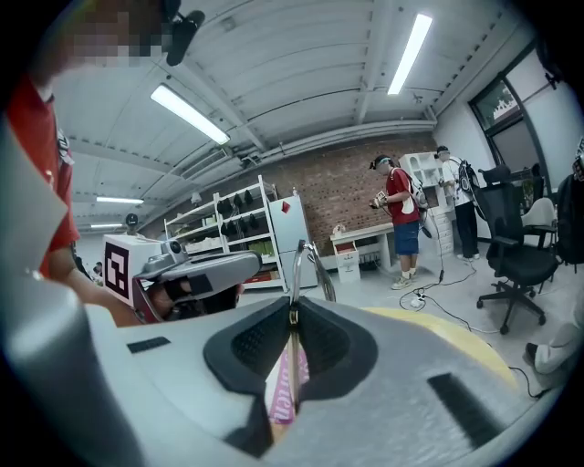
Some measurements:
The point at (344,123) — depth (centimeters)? 234 cm
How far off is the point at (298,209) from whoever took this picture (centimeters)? 212 cm
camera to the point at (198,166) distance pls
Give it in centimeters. 238 cm
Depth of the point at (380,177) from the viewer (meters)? 2.35 m
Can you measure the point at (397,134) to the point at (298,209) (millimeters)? 2791 mm
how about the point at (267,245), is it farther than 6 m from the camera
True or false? False
